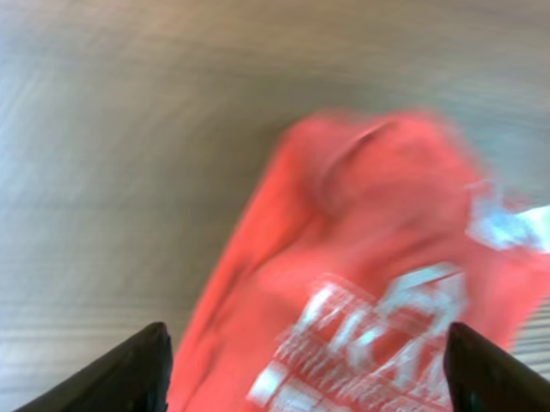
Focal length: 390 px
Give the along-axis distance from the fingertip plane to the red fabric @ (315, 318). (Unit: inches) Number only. 3.0
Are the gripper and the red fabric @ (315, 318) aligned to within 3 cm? no
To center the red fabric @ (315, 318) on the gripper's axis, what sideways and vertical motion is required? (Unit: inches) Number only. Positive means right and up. 0.1, -2.4
